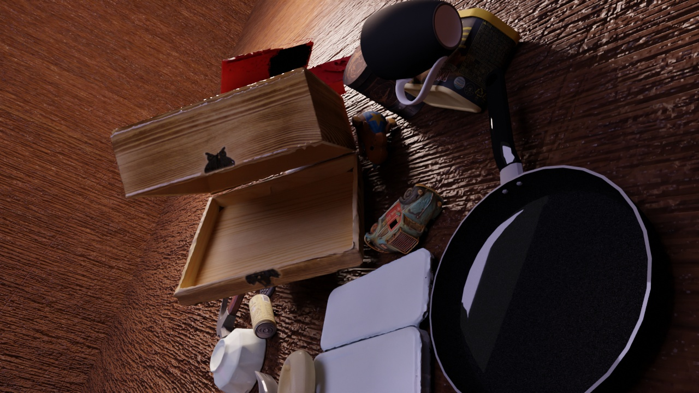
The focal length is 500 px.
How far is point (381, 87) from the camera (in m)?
0.68
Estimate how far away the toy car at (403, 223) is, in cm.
59.3
